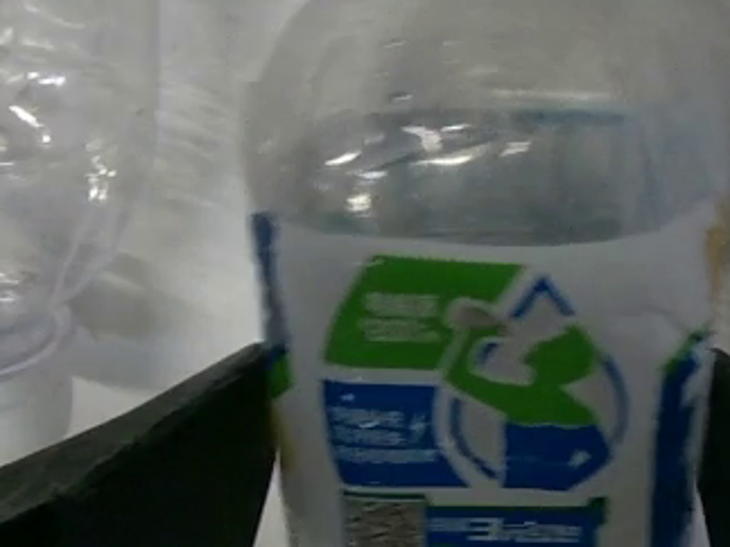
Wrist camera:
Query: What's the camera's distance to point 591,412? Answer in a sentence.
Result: Relative to the camera, point 591,412 sits at a depth of 11.0 cm.
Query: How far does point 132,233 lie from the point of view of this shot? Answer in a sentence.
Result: The image puts point 132,233 at a depth of 18.7 cm.
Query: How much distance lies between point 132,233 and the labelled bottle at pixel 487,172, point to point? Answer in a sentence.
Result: The straight-line distance between point 132,233 and the labelled bottle at pixel 487,172 is 10.0 cm.
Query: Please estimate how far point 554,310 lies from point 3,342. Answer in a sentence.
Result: Measured in 3D, the distance from point 554,310 to point 3,342 is 10.7 cm.
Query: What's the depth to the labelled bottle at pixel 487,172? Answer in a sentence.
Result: The camera's distance to the labelled bottle at pixel 487,172 comes out to 10.8 cm.
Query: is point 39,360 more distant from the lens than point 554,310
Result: yes
